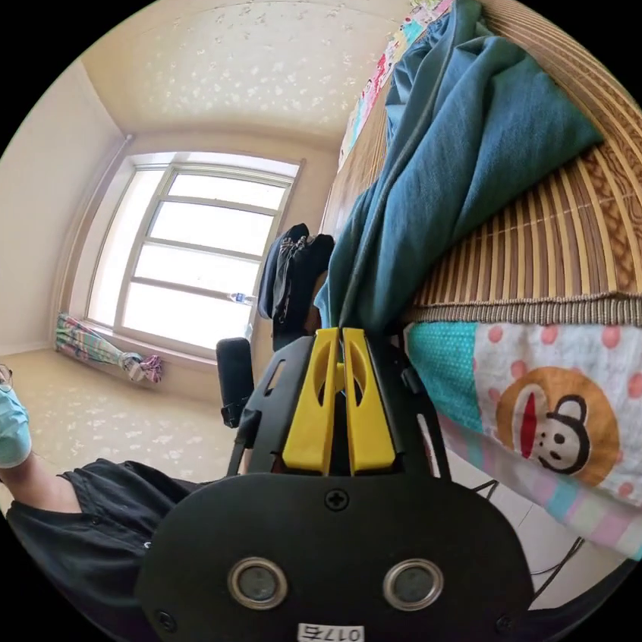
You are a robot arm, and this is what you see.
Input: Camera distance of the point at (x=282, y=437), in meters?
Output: 0.063 meters
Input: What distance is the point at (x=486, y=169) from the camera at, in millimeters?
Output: 73 millimeters
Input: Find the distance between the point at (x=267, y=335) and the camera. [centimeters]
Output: 168.9 centimeters
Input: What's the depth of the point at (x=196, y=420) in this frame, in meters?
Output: 1.259 meters
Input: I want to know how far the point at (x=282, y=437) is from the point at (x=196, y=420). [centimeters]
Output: 161.1 centimeters
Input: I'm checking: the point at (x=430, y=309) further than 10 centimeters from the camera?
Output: yes
